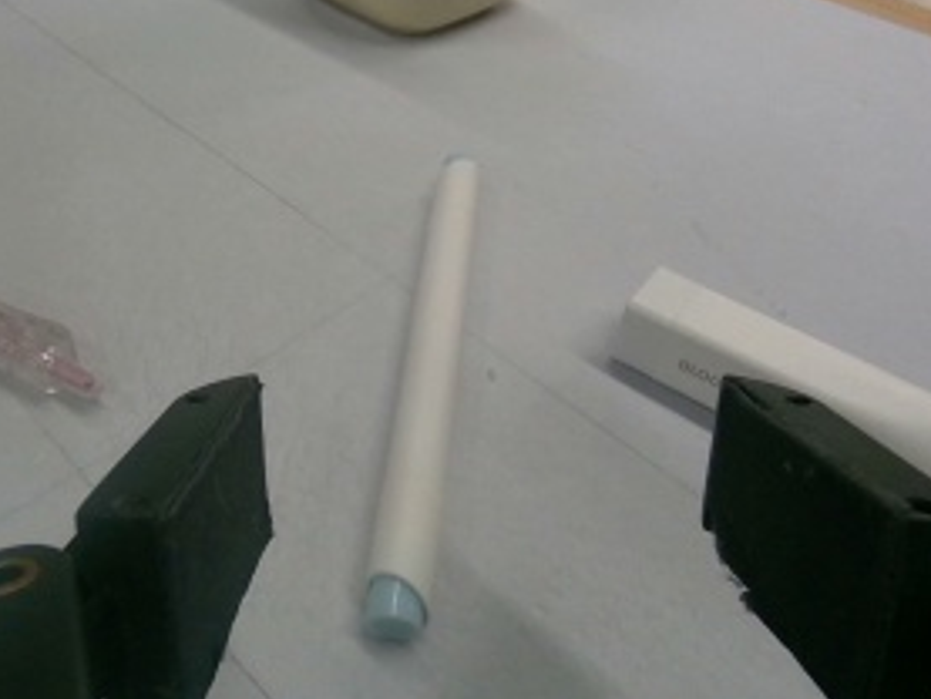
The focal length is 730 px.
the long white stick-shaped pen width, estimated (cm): 1.4
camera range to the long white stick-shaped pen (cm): 16.7
